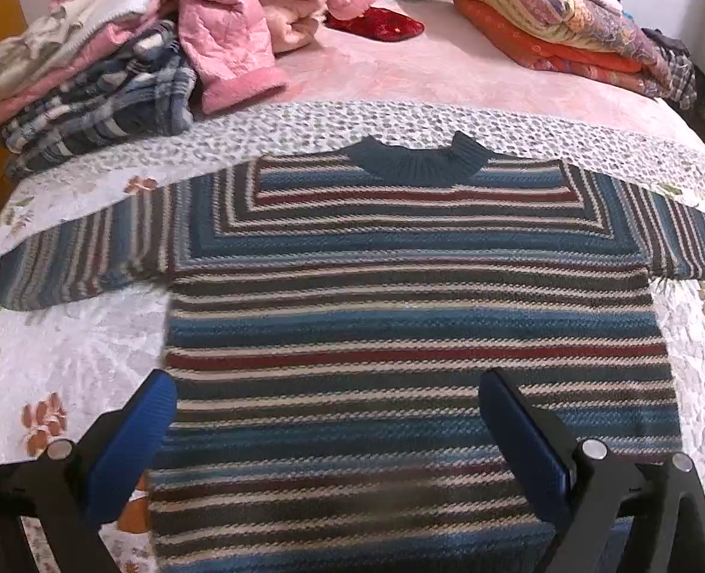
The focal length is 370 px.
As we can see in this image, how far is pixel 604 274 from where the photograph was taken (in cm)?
34.9

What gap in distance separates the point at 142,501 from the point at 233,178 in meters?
0.38

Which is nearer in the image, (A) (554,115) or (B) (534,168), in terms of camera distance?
(B) (534,168)

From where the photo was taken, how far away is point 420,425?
0.898ft

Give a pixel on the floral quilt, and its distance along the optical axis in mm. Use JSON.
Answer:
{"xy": [45, 358], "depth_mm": 306}

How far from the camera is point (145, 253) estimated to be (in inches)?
14.34

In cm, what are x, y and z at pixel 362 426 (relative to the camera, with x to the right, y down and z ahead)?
(0.9, 11.0, 27.5)

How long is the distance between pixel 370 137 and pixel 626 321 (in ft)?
1.30

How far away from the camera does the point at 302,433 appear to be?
0.892 ft

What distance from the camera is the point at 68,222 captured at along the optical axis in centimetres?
41.7

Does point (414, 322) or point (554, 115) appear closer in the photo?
point (414, 322)

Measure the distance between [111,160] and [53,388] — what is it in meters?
0.39

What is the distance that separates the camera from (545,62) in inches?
26.75

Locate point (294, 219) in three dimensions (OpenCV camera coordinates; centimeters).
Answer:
(-6.5, -7.5, 40.4)

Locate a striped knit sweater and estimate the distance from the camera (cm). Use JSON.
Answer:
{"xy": [410, 322], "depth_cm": 32.5}

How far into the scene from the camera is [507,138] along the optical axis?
508mm

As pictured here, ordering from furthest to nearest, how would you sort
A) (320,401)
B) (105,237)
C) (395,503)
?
(105,237)
(320,401)
(395,503)

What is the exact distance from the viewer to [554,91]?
24.40 inches

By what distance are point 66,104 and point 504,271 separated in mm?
742
